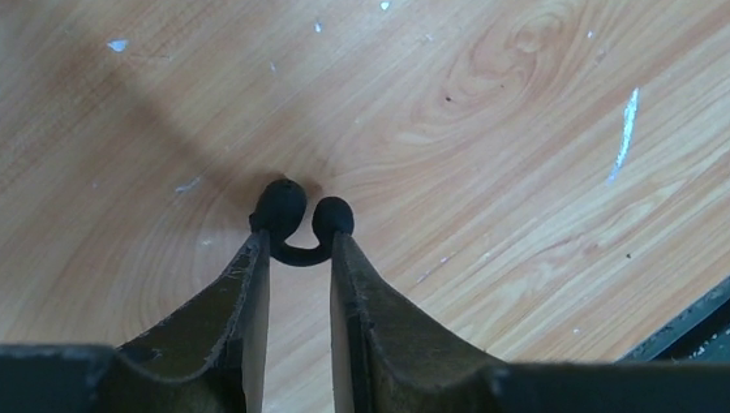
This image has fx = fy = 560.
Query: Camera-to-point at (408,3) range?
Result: about 14.3 cm
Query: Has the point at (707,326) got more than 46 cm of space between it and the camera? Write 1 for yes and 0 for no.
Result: 0
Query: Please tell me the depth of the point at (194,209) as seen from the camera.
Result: about 14.8 cm
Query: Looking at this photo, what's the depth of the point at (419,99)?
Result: about 15.8 cm
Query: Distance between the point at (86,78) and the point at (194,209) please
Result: about 4.4 cm
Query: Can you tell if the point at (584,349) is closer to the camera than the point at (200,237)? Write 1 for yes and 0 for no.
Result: 0
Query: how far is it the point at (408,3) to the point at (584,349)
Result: about 17.5 cm
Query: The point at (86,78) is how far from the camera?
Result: about 12.1 cm
